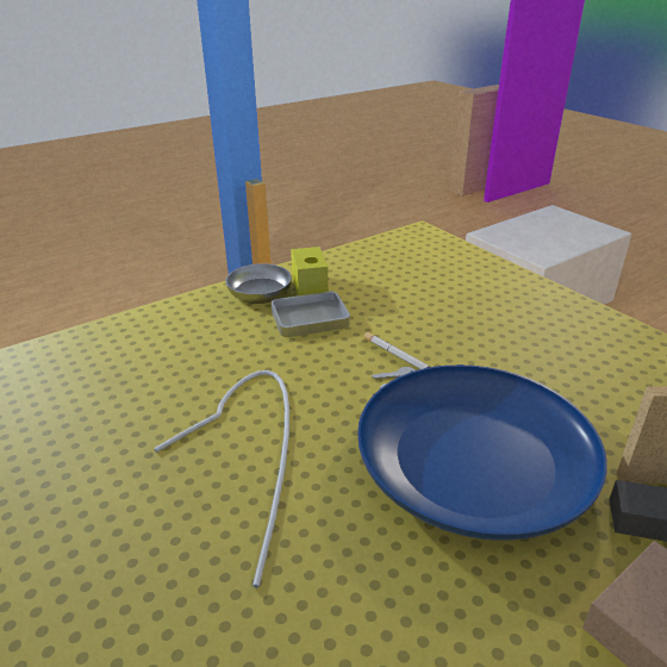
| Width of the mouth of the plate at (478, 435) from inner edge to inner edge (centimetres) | 22.0 |
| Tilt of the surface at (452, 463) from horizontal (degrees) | 0 |
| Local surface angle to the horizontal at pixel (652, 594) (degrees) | 0 |
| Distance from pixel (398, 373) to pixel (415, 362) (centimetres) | 2.6 |
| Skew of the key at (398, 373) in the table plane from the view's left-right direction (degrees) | 8 |
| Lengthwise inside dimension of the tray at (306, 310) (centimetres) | 8.6 |
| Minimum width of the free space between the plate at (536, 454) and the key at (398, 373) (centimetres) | 3.0 |
